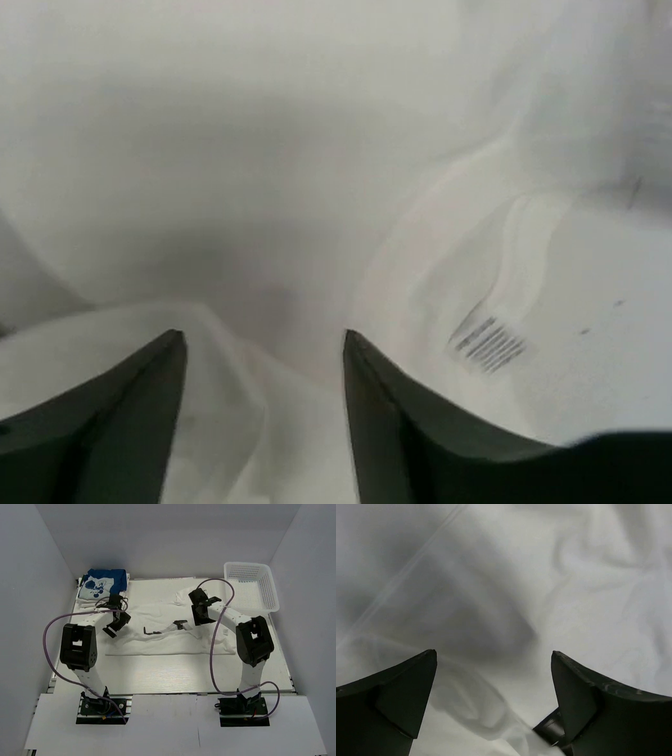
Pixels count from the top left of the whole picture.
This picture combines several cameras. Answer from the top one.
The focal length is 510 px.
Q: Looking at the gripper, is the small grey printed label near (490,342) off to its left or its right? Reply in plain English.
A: To reach the small grey printed label near (490,342), the hand has to go right.
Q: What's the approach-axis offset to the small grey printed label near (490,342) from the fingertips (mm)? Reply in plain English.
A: Counting only the direction the gripper points, the small grey printed label near (490,342) is ahead of the jaw tips by 49 millimeters.
